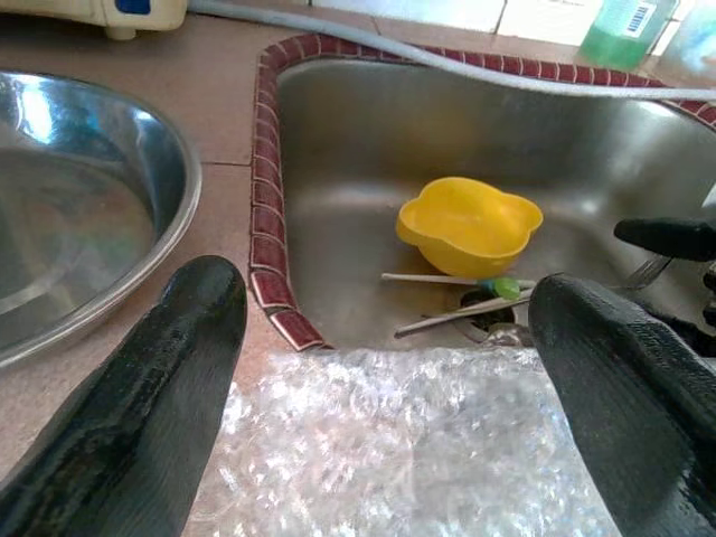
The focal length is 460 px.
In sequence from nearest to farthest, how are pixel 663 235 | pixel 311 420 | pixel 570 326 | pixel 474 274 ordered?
pixel 570 326 < pixel 311 420 < pixel 663 235 < pixel 474 274

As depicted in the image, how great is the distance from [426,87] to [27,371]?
1.211ft

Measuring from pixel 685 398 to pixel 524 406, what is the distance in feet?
0.188

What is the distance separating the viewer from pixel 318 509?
0.328ft

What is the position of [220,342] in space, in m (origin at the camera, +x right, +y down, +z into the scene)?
(-0.026, 0.014, 0.083)

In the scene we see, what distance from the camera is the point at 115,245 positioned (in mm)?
179

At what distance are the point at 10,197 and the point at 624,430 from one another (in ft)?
0.752

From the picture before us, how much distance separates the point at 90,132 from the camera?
0.195m

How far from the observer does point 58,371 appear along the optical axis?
0.141 metres

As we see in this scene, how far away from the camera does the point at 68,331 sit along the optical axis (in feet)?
0.416

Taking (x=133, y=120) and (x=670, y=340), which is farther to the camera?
(x=133, y=120)

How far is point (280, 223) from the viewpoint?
215 millimetres

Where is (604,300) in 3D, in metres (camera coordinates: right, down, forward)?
(0.045, 0.006, 0.082)

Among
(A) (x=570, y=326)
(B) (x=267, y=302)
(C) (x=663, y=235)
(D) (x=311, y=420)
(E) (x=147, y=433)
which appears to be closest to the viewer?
(E) (x=147, y=433)

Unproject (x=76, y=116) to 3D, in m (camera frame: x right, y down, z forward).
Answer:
(-0.123, -0.066, 0.195)

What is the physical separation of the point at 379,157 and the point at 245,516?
387 millimetres

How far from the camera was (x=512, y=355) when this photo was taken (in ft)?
0.386

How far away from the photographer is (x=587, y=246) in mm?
499

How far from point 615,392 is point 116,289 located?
0.421 ft

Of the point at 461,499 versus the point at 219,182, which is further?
the point at 219,182

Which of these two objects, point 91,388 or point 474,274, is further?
point 474,274

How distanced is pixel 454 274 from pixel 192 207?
0.290 metres

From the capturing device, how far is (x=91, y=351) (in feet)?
0.485
